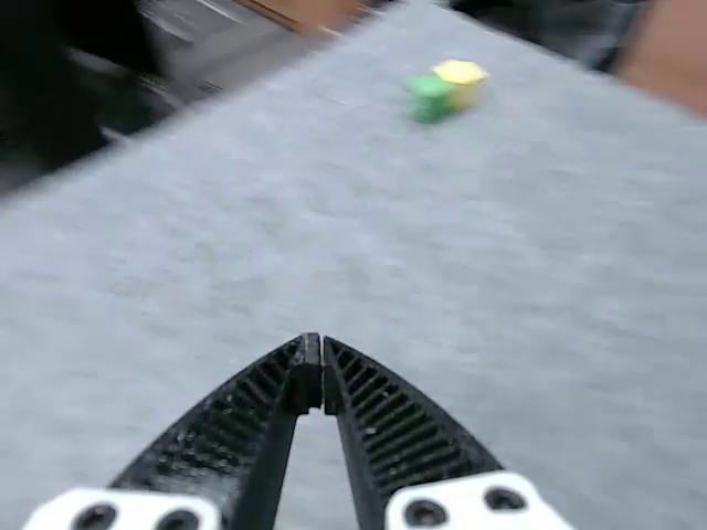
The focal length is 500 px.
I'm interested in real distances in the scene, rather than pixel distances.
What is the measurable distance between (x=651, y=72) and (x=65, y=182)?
39.44 inches

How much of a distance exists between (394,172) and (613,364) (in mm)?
191

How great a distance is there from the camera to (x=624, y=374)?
0.29 meters

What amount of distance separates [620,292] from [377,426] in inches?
10.74

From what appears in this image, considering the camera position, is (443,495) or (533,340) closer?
(443,495)

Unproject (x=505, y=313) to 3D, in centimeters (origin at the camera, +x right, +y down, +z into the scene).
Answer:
(10.1, 3.4, 30.9)

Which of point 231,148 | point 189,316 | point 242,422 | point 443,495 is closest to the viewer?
point 443,495

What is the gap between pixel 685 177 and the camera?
35.2cm

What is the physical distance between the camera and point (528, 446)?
0.27 meters

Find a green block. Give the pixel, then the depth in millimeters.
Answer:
(428, 96), 401 millimeters

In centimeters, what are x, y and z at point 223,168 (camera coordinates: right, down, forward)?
(-9.2, -7.1, 39.5)

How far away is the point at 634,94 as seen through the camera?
0.40 meters

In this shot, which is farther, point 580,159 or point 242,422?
point 580,159

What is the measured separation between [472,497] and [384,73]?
41.1cm

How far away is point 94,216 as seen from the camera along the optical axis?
0.39 metres

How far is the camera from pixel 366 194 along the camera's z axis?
366mm

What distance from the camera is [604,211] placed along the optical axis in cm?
34.2

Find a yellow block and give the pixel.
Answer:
(461, 81)

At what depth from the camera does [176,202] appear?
0.38 m
